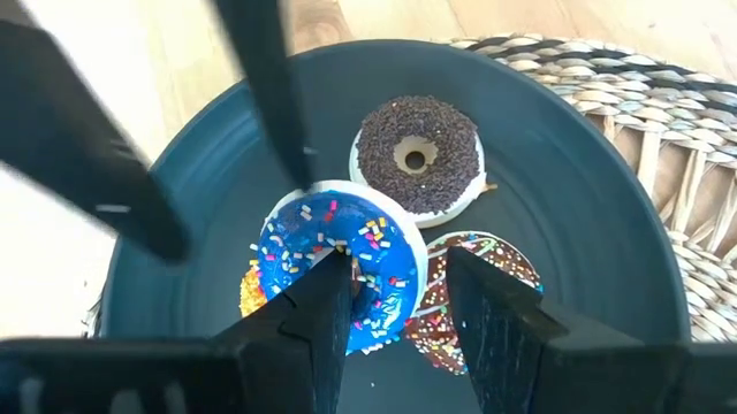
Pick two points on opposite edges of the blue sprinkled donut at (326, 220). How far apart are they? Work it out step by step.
Actual span ≈ 4.6 cm
Edge pixels: (272, 212), (417, 306)
Apparent span = √((417 - 272)² + (306 - 212)²) = 173 px
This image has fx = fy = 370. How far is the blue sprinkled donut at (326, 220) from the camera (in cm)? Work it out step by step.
Depth = focal length × actual span / apparent span = 370 × 4.6 / 173 = 9.8 cm
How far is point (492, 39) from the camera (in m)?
0.162
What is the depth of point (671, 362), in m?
0.037
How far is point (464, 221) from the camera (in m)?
0.141
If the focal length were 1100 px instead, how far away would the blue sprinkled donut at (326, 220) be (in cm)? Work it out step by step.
Depth = focal length × actual span / apparent span = 1100 × 4.6 / 173 = 29.2 cm
